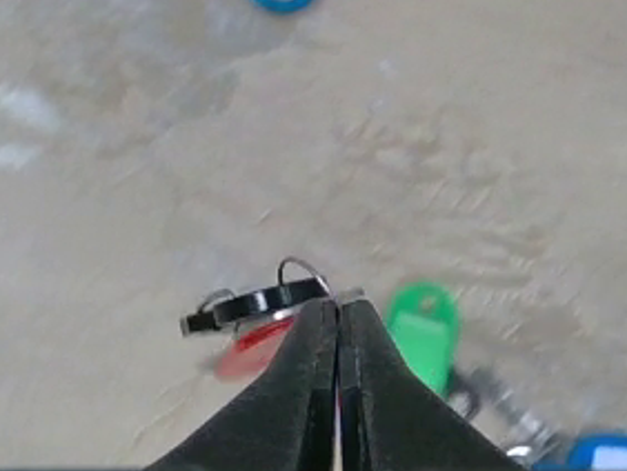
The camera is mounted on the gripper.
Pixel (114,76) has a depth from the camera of 26.0 centimetres.
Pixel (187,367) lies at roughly 25.6 centimetres from the camera.
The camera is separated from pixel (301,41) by 26.7 centimetres.
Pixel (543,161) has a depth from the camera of 27.3 centimetres.
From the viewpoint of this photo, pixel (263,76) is 26.5 centimetres away.
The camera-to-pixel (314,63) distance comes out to 26.7 centimetres.
